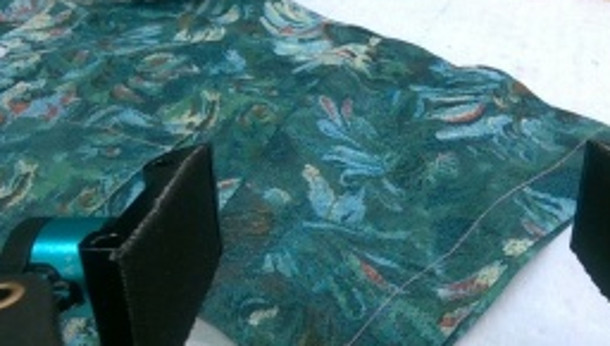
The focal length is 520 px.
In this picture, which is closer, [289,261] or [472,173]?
[289,261]

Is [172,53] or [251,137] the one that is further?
[172,53]

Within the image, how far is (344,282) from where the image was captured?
0.16m

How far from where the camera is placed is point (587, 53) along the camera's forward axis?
0.938 feet

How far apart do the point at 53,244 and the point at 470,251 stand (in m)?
0.13

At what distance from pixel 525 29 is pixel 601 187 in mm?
256

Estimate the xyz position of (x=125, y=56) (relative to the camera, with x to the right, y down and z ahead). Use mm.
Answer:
(-99, -65, 297)

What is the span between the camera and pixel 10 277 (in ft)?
0.23

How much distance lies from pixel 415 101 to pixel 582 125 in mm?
76

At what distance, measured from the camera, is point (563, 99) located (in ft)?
0.81

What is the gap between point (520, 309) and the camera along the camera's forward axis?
0.16m

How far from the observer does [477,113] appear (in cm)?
23.3

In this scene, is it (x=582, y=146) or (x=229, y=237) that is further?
(x=582, y=146)

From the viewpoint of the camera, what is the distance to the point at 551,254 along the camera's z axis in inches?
6.69

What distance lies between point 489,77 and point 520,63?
0.04 metres

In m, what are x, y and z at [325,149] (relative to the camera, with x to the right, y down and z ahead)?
(0.009, -0.010, 0.212)

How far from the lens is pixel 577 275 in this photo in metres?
0.17

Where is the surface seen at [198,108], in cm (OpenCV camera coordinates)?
(-4.9, -3.0, 25.0)

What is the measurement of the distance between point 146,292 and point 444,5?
0.33 meters

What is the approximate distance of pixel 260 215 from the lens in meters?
0.19

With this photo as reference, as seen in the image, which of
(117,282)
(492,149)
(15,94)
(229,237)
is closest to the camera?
(117,282)

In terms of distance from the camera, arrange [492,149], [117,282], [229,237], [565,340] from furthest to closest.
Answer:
[492,149] → [229,237] → [565,340] → [117,282]

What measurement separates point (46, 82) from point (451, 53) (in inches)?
8.78
